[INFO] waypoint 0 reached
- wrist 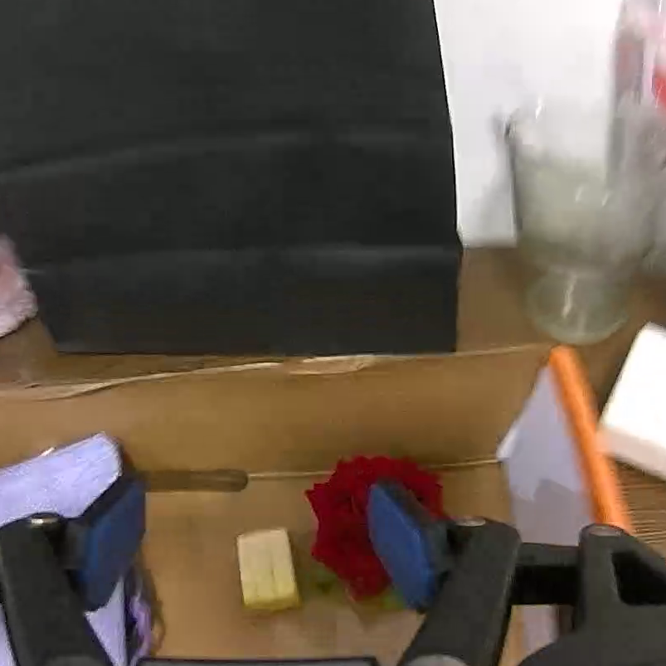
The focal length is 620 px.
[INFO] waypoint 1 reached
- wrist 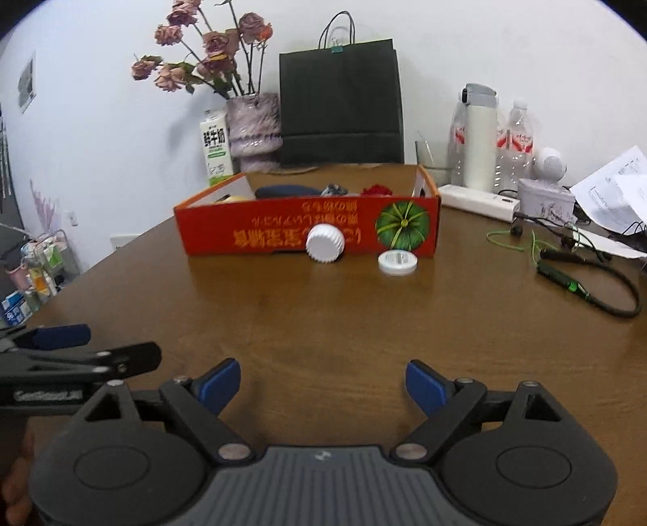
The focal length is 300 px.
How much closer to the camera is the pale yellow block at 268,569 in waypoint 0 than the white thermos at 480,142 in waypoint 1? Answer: 20.9 centimetres
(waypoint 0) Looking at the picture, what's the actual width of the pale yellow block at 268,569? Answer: about 2.2 centimetres
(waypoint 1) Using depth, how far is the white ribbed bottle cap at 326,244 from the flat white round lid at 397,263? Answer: about 7.7 centimetres
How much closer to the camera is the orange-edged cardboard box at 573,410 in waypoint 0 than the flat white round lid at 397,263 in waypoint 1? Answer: 10.5 centimetres
